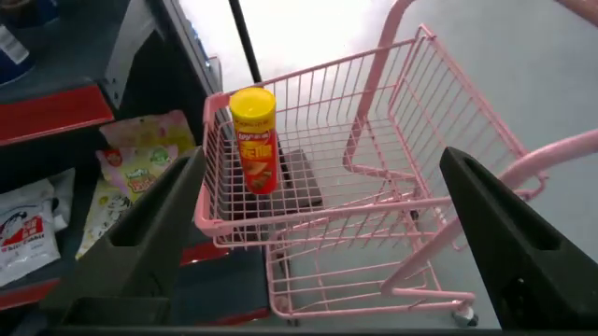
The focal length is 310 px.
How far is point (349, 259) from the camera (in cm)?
110.2
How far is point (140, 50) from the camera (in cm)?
56.0
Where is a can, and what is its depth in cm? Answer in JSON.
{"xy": [252, 104], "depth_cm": 45.4}
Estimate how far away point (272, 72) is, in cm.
195.7
